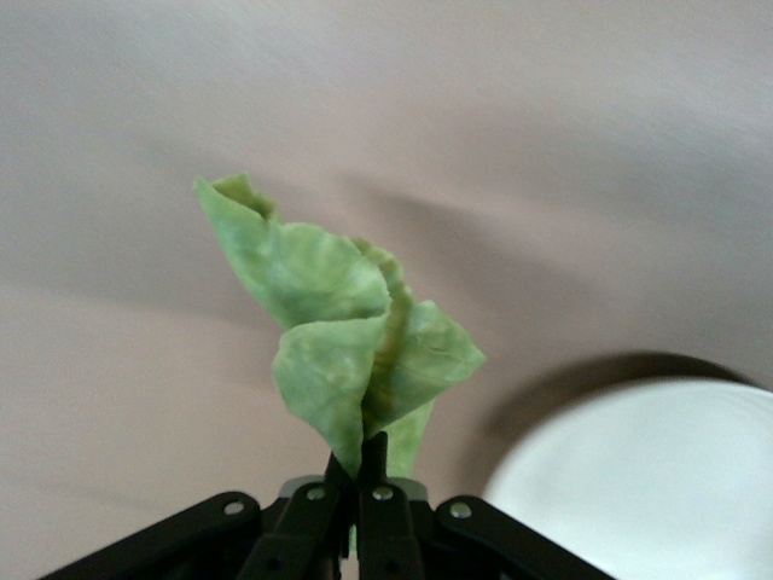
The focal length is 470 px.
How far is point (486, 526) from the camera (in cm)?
10.4
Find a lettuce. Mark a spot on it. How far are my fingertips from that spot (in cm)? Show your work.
Where the fingertips would meet: pixel (360, 472), depth ≈ 16.4 cm
Lettuce: pixel (344, 328), depth ≈ 12.5 cm
Ahead = object depth − fingertip depth = 12.5 − 16.4 = -3.9 cm
Right of the fingertips ≈ -0.2 cm
Down from the fingertips ≈ -5.3 cm
Distance = √(ahead² + right² + down²) = √((-3.9)² + (-0.2)² + (-5.3)²) = 6.6 cm
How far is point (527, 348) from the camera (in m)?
0.249
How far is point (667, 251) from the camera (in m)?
0.221
